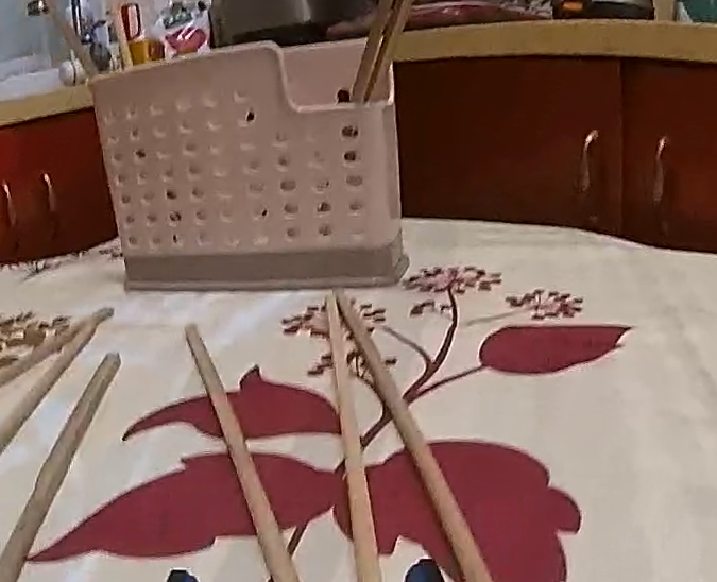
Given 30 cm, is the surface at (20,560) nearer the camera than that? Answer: Yes
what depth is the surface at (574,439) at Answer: 20.7 cm
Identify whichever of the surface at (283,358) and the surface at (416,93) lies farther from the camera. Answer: The surface at (416,93)
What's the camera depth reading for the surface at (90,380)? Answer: 28.2 cm
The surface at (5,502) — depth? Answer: 18.8 cm
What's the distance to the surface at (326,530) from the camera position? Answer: 17.0 cm
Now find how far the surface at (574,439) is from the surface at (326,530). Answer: 9.1 cm
